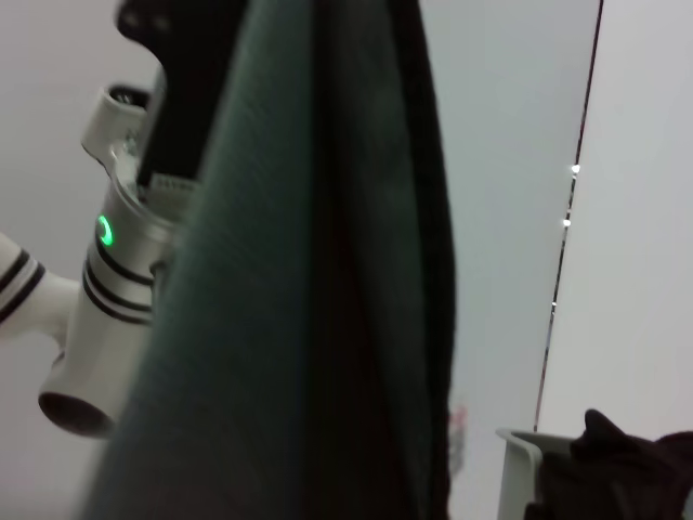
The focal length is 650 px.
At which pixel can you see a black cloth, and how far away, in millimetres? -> (628, 456), 365 mm
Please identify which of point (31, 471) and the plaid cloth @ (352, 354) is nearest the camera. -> no plaid cloth visible
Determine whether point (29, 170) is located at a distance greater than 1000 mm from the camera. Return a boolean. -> false
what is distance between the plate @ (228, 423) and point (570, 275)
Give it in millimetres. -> not found
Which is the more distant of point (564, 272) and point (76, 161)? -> point (564, 272)
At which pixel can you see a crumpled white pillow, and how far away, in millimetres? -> not found
